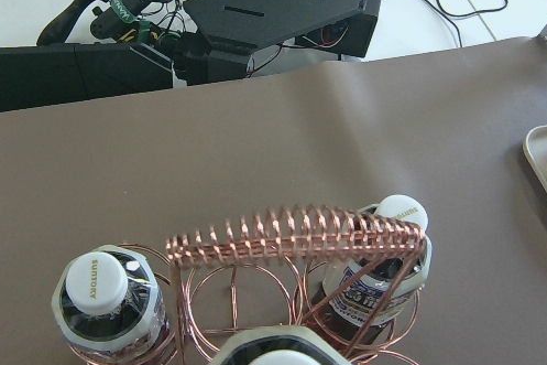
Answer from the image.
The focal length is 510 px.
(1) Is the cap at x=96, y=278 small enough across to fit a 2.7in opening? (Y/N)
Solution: Y
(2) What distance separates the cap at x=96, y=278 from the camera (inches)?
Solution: 12.7in
